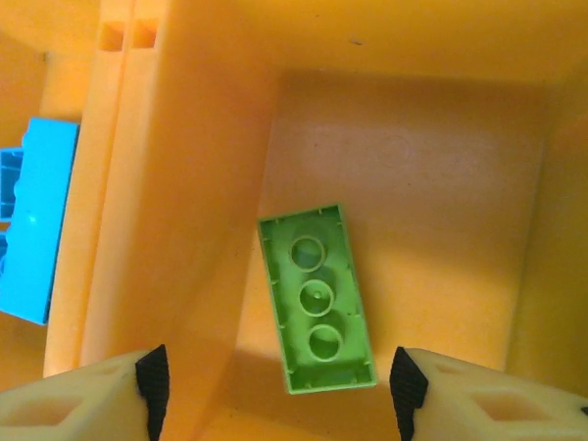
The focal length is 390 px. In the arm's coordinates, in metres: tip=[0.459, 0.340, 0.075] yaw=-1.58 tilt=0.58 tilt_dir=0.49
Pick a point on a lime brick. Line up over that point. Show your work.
Lime brick: pixel (318, 306)
Spot straight below the gripper: (315, 327)
Error right in the image ≈ 0.002 m
Error up in the image ≈ 0.007 m
Image right, in the arm's axes = (cos(yaw), sin(yaw)) = (cos(-1.58), sin(-1.58)) = (-0.009, -1.000)
Image up, in the arm's axes = (-sin(yaw), cos(yaw)) = (1.000, -0.009)
Move = error right × image right + error up × image up = 0.002 × (-0.009, -1.000) + 0.007 × (1.000, -0.009) = (0.007, -0.002) m
Goal = tip + move = (0.459, 0.340) + (0.007, -0.002) = (0.466, 0.338) m
Length of the move = √(0.007² + (-0.002)²) = 0.007 m
Lined up before the move (within 0.02 m)? 0.007 < 0.02, so yes
